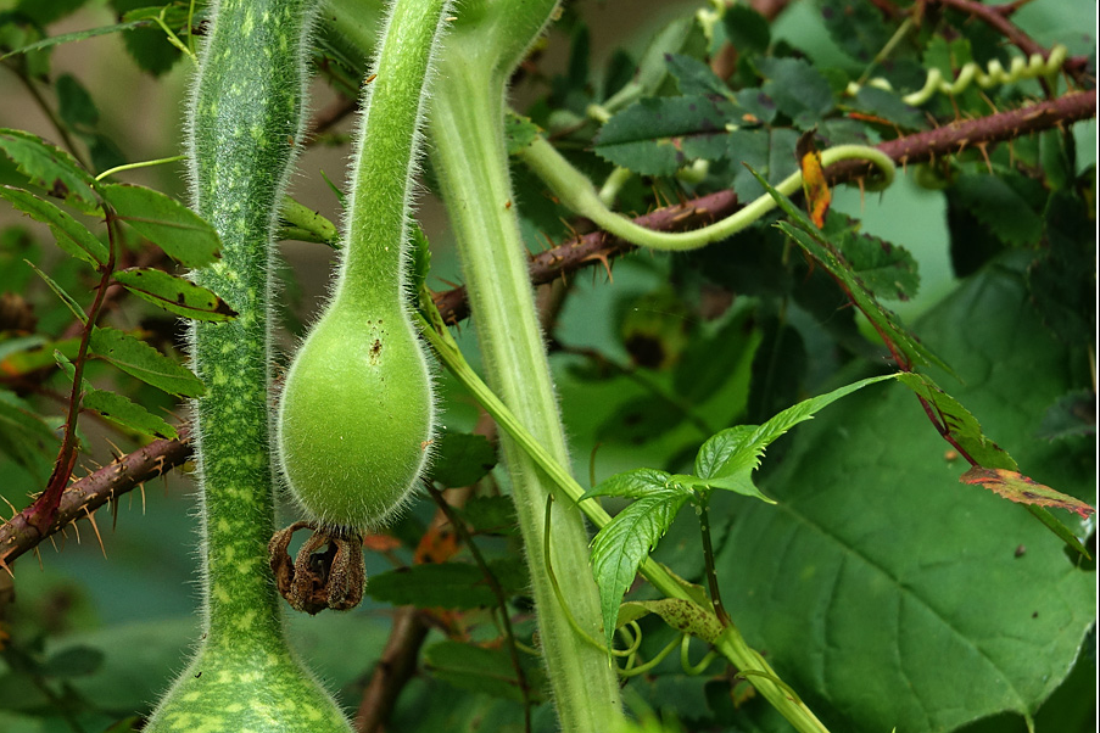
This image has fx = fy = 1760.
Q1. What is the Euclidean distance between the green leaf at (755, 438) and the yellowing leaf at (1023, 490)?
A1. Approximately 6.3 cm

